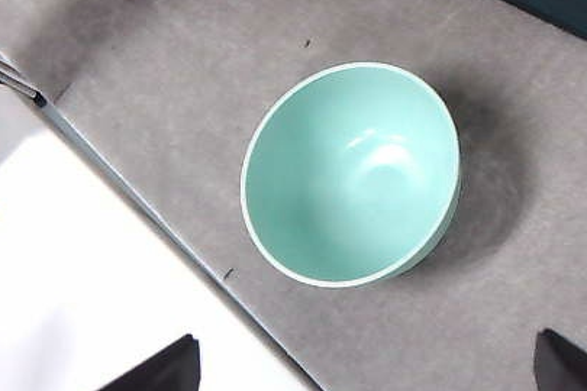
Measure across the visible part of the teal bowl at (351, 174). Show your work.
Actual size ≈ 11.7 cm
Edge pixels: (351, 64), (351, 286)
Size in pixels = 286 − 64 = 222 px
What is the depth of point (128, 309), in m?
0.419
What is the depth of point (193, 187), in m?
0.432
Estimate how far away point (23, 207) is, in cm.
48.0
